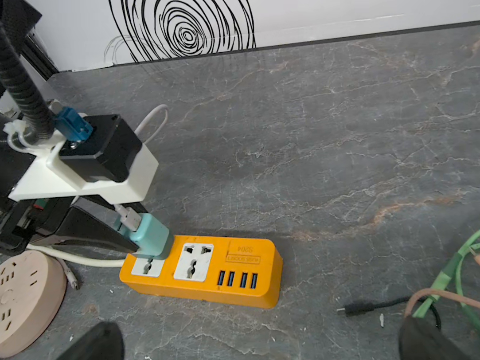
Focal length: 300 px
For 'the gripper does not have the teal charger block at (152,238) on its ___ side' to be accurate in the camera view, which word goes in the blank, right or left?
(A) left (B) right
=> B
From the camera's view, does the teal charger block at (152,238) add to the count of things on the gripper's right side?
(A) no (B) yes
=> A
